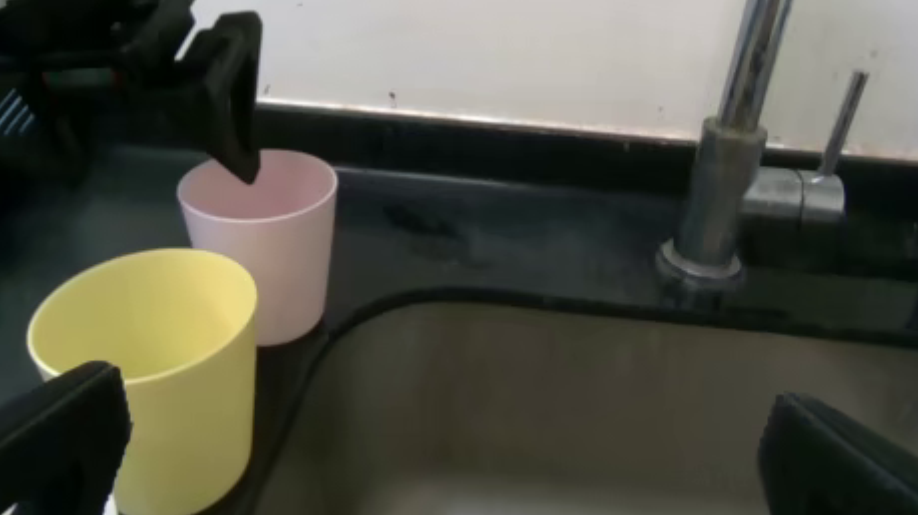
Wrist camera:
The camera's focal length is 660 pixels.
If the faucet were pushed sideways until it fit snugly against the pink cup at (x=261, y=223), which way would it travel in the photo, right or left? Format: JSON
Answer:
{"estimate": "left"}
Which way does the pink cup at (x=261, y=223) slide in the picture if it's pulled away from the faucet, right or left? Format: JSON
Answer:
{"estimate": "left"}
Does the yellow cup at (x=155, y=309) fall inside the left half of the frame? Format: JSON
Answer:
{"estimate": "yes"}
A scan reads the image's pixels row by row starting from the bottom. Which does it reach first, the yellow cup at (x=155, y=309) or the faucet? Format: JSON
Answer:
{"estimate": "the yellow cup"}
